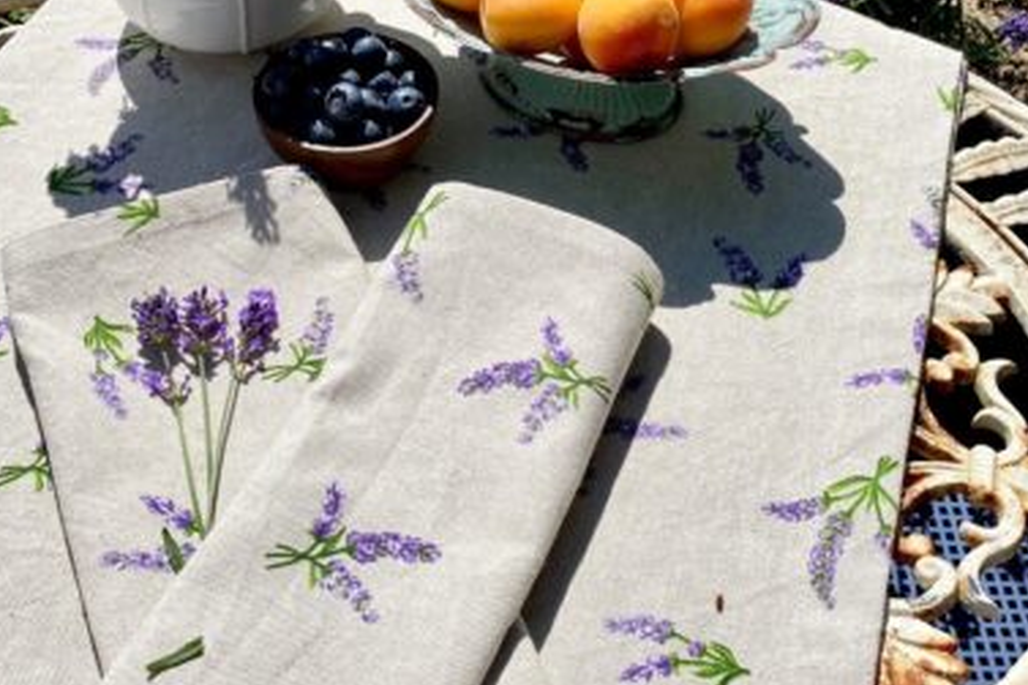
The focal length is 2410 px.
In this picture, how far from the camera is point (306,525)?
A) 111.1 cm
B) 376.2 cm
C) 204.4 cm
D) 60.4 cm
A
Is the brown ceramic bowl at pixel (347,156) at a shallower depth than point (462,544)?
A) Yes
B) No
B
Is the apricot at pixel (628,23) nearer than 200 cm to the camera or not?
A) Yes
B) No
A
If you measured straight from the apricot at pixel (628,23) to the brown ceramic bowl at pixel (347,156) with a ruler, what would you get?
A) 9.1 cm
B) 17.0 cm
B
